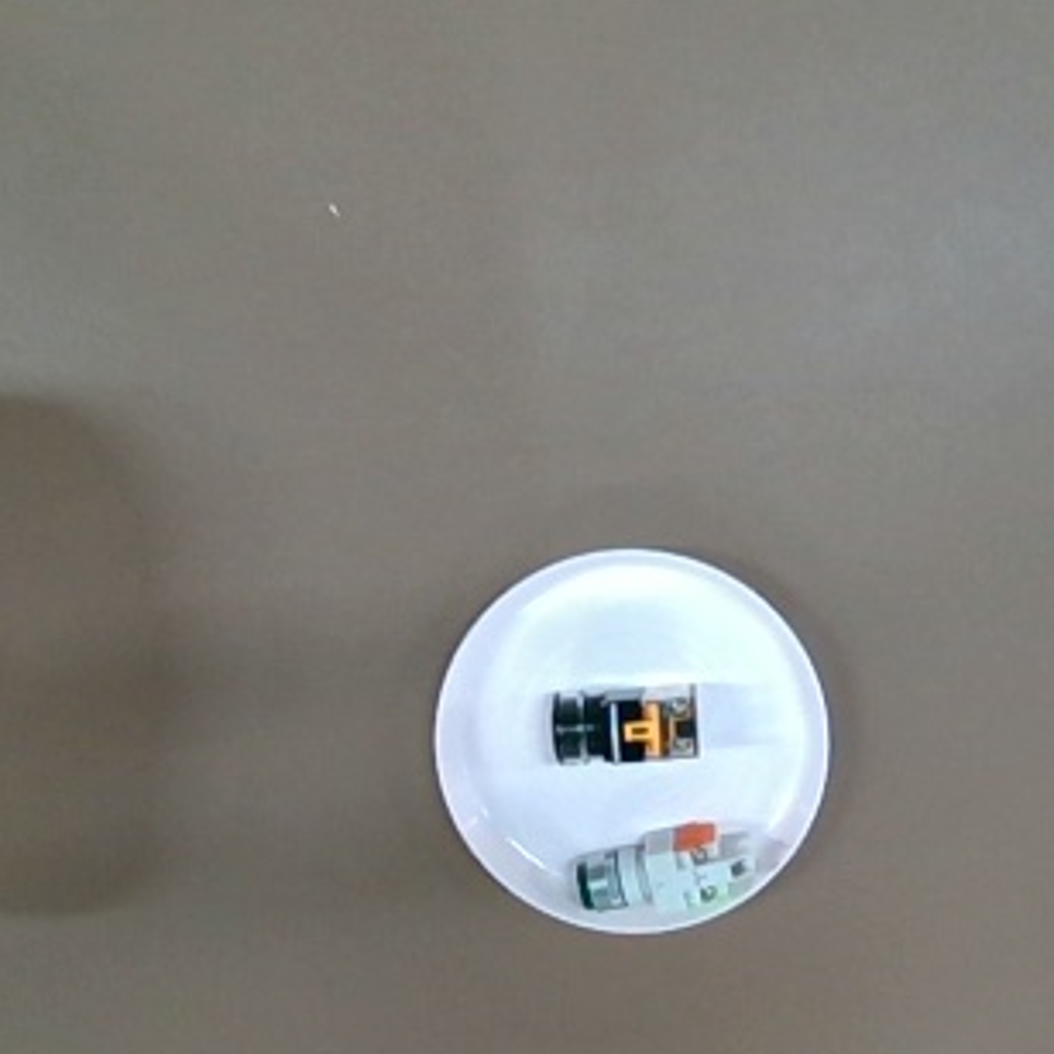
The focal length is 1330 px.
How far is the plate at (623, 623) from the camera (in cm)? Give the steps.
True size ≈ 18.5 cm
Edges: (437, 741), (829, 741)
Apparent size = 829 - 437 = 392 px
Distance from the camera = focal length · true size / apparent size = 1330 · 18.5 / 392 = 62.8 cm
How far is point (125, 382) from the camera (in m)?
0.620
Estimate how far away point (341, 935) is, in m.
0.662
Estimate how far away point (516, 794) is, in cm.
64.2
